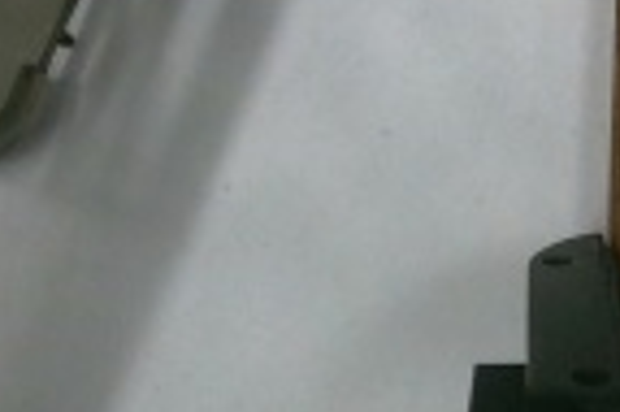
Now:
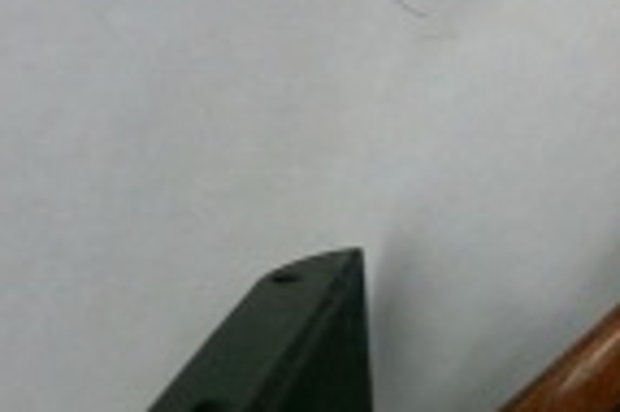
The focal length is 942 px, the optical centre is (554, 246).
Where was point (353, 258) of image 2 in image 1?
on the gripper
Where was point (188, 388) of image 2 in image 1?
on the gripper
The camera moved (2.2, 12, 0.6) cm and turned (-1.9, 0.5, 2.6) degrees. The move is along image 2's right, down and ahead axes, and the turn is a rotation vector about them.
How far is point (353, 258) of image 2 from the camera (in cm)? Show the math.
In image 1: it moves with the camera, so can't triangulate
Depth ≈ 10.2 cm
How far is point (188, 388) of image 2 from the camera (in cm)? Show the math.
In image 1: it moves with the camera, so can't triangulate
Depth ≈ 6.8 cm
